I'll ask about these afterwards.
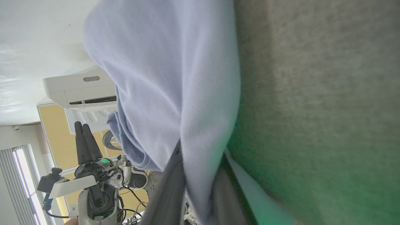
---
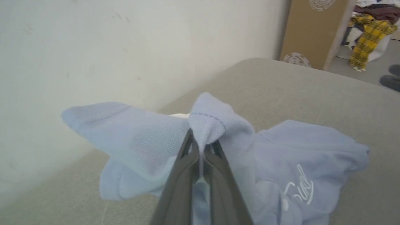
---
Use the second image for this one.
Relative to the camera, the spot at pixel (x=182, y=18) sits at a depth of 48.3cm.
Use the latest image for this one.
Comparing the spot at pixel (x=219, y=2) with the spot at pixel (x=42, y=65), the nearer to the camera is the spot at pixel (x=42, y=65).
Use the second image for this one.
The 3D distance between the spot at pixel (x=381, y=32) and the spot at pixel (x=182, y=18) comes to 148.5cm.
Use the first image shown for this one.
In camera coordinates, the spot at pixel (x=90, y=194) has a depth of 26.9cm.
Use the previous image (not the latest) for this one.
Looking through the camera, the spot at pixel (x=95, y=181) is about 26.8cm away.
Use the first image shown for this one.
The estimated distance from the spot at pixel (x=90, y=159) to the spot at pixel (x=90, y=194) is 6.1cm.
